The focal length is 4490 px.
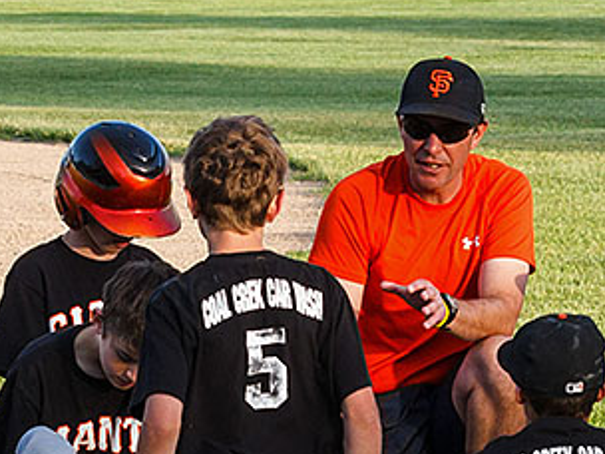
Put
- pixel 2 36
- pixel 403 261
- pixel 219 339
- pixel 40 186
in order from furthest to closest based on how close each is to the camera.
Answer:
pixel 2 36 → pixel 40 186 → pixel 403 261 → pixel 219 339

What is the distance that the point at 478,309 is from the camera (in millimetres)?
11591

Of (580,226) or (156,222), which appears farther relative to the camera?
(580,226)

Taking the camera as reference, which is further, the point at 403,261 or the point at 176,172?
the point at 176,172

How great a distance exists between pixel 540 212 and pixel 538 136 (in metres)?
6.34

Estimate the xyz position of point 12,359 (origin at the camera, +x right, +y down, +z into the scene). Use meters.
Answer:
(-0.74, 0.34, 11.54)

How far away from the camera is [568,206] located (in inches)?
900

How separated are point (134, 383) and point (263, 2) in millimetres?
49227

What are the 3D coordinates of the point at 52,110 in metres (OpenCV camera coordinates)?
(-1.81, -0.84, 32.51)

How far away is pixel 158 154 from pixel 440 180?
122 cm

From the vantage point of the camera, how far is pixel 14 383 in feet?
36.0

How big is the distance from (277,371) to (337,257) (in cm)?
251

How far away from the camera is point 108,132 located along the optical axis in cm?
1080

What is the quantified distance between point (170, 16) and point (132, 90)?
18.7 m

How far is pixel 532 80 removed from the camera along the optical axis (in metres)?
36.6

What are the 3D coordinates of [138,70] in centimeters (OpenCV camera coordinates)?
(-143, -137, 3924)

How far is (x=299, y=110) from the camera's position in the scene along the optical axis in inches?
1280

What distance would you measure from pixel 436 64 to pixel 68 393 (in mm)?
1496

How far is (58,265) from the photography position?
11.5 m

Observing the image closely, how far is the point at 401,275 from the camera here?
11.9m

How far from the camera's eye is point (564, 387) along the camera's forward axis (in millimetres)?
9218

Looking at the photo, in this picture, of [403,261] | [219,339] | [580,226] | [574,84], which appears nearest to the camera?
[219,339]

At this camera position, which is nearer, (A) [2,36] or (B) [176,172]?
(B) [176,172]
